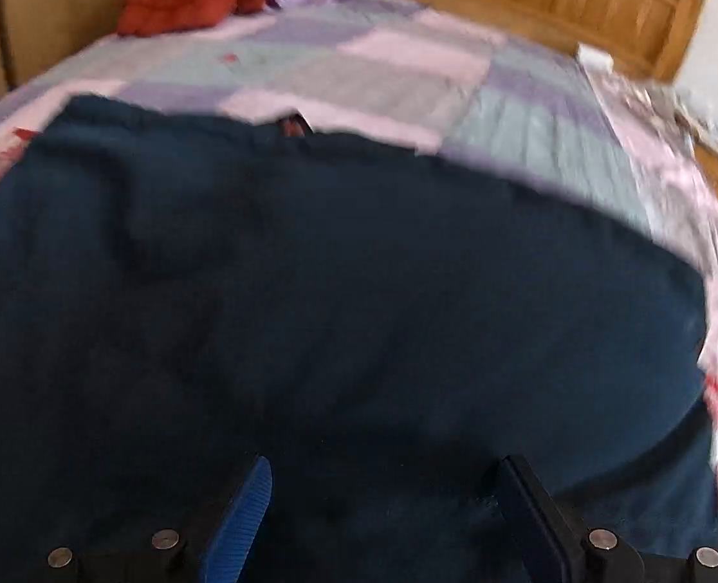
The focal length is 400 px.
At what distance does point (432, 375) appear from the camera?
0.145 metres

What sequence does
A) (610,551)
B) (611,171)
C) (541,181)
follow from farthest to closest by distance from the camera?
(611,171)
(541,181)
(610,551)

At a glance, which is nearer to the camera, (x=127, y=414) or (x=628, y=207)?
(x=127, y=414)

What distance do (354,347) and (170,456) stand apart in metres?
0.081

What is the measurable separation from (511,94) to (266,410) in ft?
2.662

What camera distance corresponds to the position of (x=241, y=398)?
5.42 inches

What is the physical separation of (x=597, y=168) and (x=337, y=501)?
0.650 metres

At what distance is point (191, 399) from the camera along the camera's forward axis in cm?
13.6

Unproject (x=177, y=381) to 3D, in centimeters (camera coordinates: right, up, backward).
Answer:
(-7.1, -3.3, -14.0)

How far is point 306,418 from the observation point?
0.136m

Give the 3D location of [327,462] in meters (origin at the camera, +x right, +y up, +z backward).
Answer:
(-0.012, -0.058, -0.127)

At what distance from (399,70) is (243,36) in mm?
470

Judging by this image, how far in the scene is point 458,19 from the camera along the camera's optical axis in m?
1.304

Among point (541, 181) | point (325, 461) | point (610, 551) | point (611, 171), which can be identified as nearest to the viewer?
point (610, 551)

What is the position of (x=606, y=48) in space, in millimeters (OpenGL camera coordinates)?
(951, 1044, -1147)

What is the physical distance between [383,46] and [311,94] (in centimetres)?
40.1

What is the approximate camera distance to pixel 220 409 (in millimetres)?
135

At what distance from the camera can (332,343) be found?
5.92 inches

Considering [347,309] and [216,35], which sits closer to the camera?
[347,309]

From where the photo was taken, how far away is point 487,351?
15.1cm

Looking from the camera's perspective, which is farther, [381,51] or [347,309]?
[381,51]

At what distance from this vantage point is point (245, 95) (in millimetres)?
571

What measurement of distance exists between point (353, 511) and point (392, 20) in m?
1.397
